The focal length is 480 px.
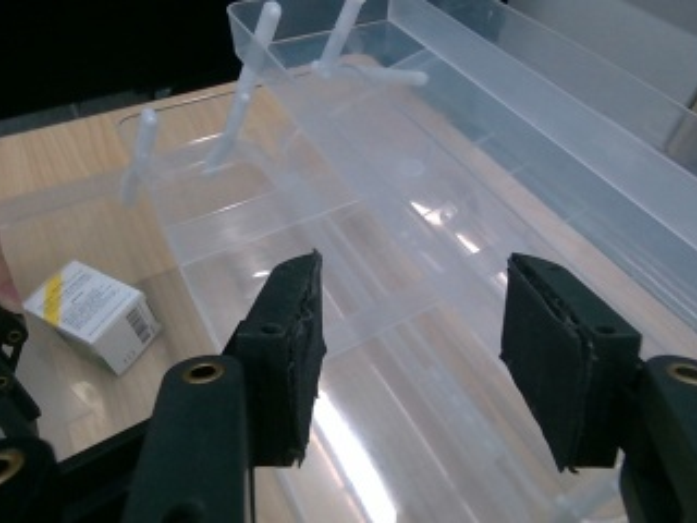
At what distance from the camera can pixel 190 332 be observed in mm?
353

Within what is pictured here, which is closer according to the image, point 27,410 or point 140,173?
point 27,410

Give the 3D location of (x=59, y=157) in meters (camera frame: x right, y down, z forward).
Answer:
(-0.283, -0.102, 0.479)

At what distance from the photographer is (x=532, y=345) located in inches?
3.46

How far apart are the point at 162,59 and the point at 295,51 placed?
1.840ft

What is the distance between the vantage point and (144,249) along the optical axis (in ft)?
1.325

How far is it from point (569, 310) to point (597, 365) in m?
0.011

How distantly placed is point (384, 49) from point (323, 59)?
47 millimetres

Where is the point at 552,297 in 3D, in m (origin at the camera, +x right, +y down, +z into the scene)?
(0.036, 0.006, 0.083)

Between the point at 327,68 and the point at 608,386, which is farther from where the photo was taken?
the point at 327,68

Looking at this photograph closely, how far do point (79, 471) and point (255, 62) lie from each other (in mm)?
241

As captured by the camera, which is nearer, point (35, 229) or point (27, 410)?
point (27, 410)

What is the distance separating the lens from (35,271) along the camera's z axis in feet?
1.269

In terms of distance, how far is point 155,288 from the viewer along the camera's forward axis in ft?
1.242

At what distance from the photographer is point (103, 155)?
482 millimetres

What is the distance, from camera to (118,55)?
28.19 inches

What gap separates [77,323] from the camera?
30.1 cm

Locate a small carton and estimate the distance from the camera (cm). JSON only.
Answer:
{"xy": [99, 314], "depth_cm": 30.5}
